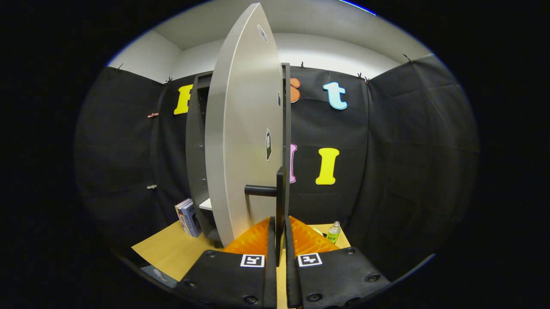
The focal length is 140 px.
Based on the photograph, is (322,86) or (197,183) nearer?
(197,183)

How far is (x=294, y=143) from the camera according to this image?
839 mm

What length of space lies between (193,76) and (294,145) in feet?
3.291

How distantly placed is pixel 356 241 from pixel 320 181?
0.685 metres

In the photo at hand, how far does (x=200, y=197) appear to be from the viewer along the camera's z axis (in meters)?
0.499

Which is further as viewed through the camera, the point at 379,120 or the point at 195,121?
the point at 379,120

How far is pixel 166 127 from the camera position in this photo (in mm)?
801

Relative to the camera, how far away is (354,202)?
2.953ft

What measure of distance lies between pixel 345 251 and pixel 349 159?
0.909m

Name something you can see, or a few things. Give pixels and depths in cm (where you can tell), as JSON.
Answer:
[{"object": "small green bottle", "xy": [334, 232], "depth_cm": 49.1}, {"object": "shoe cabinet", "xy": [198, 149], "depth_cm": 50.1}, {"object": "pale shelf", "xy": [206, 204], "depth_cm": 49.6}, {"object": "dark bar handle", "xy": [280, 193]}, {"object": "wooden table", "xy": [172, 251]}]

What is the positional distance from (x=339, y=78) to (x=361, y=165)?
73.5 centimetres

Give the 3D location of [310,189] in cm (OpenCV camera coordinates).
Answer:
(20.6, 21.7, 87.3)

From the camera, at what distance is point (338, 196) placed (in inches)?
35.15

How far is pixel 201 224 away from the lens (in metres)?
0.485

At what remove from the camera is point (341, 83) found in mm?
788

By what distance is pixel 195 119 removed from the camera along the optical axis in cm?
45.4

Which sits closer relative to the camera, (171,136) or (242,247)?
(242,247)

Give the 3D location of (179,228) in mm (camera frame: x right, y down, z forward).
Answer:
(-642, 512, 634)
